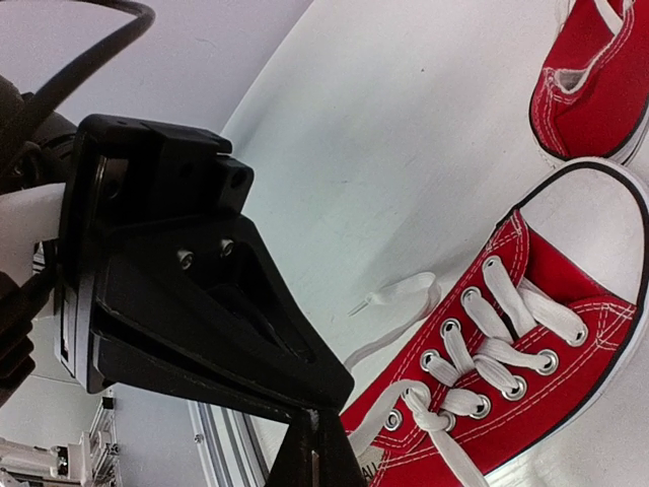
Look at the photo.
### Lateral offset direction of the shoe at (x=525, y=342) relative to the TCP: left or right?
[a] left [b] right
[b]

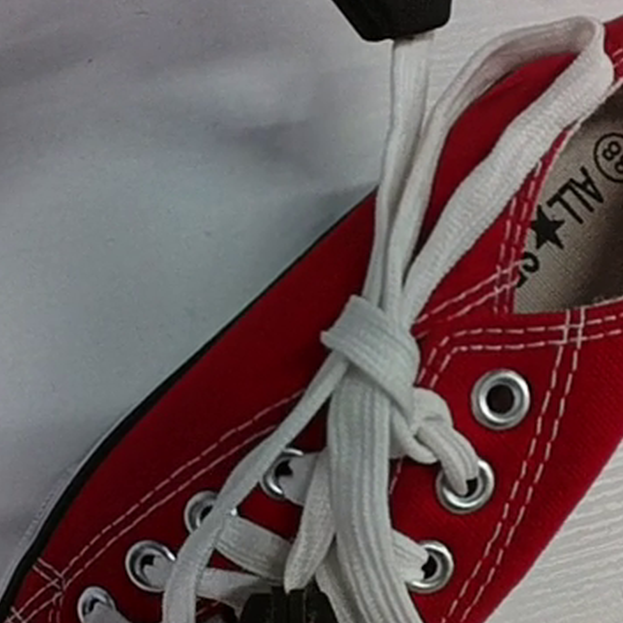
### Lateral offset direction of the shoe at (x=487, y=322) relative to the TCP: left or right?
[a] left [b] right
[b]

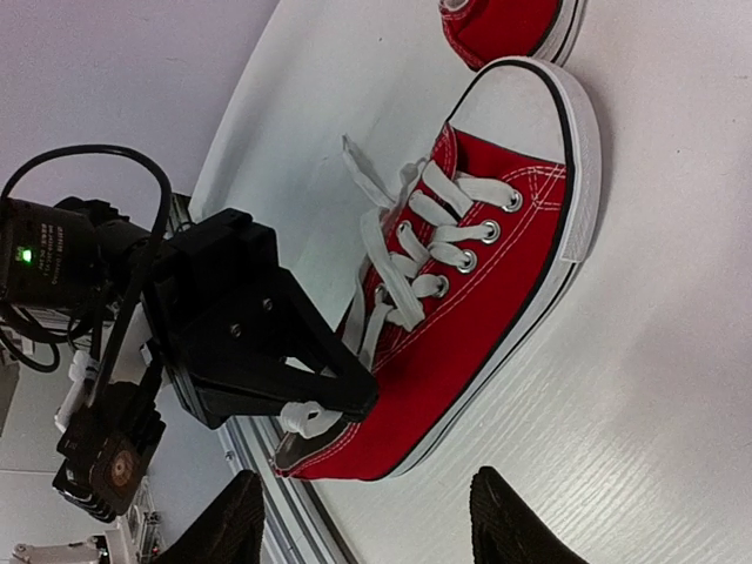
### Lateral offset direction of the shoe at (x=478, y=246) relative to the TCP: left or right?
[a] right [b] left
[a]

